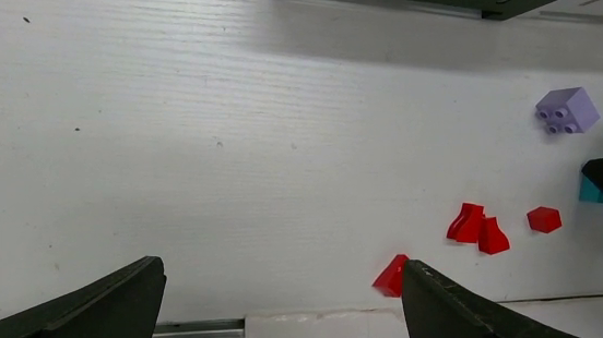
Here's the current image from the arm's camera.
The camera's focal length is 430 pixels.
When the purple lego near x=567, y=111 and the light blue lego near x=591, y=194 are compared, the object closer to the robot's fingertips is the purple lego.
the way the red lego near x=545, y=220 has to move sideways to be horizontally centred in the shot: left.
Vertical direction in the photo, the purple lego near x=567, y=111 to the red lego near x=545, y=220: down.
